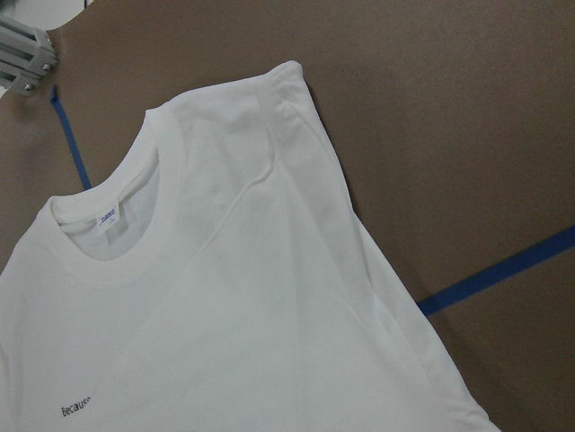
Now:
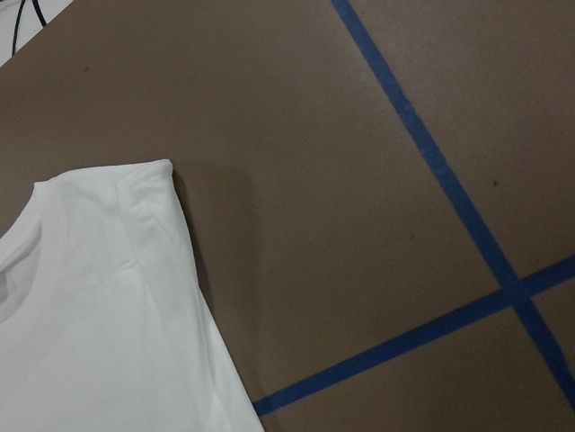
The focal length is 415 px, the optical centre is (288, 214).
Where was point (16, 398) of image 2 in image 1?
[149, 323]
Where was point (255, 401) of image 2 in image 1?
[419, 302]
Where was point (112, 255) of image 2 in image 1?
[239, 172]
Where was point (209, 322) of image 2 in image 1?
[360, 227]
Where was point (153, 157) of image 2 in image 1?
[274, 66]
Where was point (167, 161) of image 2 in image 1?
[297, 62]
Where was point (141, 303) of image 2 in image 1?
[278, 216]
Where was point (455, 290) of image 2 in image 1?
out of view
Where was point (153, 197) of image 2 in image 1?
[293, 97]
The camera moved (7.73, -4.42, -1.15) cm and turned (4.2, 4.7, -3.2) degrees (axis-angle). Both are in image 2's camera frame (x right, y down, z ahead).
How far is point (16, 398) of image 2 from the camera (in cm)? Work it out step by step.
Match in image 1: (149, 323)
Lens distortion: small
With the camera's turn undone = (149, 323) rotated by (-4.2, -4.7, 3.2) degrees = (99, 351)
Shift in x = 99 - 16 = 83 px
Pixels from centre = 99 - 288 = -189 px
Depth = (focal length · move right - pixels from centre · move ahead) / shift = (415 · 7.73 - (-189) · (-1.15)) / 83 = (3207.95 - 217.35) / 83 = 2990.6 / 83 = 36.0 cm
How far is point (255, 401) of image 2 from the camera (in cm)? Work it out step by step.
Match in image 1: (419, 302)
Lens distortion: small
With the camera's turn undone = (419, 302) rotated by (-4.2, -4.7, 3.2) degrees = (379, 338)
Shift in x = 379 - 255 = 124 px
Pixels from centre = 379 - 288 = 91 px
Depth = (focal length · move right - pixels from centre · move ahead) / shift = (415 · 7.73 - 91 · (-1.15)) / 124 = (3207.95 - (-104.65)) / 124 = 3312.6 / 124 = 26.7 cm
